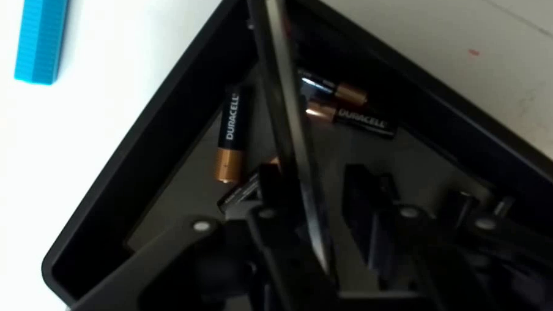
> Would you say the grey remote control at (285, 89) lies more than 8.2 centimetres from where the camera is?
yep
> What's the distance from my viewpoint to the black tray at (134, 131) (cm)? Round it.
approximately 19 centimetres
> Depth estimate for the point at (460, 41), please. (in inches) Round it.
approximately 8 inches
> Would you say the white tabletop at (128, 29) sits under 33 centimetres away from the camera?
yep
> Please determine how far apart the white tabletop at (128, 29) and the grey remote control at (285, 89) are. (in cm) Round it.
approximately 14 centimetres
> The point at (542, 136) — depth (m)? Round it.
approximately 0.21 metres
